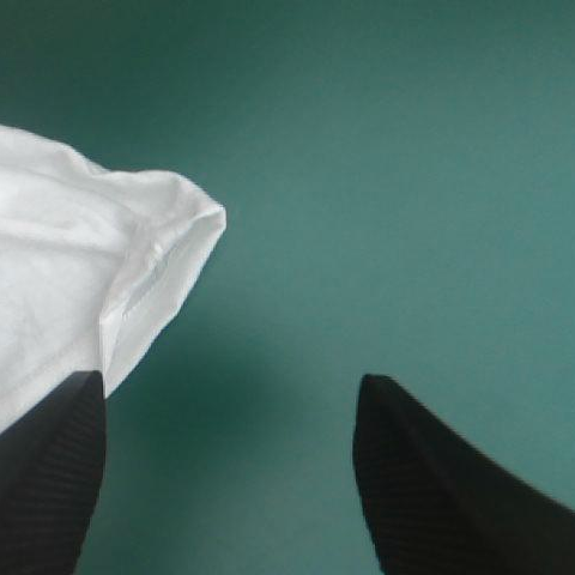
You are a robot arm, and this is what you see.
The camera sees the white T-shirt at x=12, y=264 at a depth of 21 centimetres.
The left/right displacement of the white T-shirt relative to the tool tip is 8 centimetres left.
